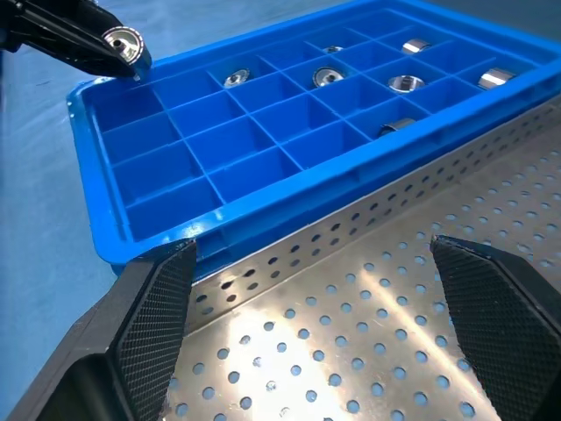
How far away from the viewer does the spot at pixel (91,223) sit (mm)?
Maybe 193 mm.
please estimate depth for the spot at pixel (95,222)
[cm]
Roughly 19.4 cm.
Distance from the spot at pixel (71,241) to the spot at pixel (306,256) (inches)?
Approximately 7.5 in.
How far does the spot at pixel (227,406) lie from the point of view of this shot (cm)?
I'd estimate 18.3 cm.
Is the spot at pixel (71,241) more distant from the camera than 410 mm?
No.
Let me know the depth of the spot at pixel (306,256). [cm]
22.5 cm or so.
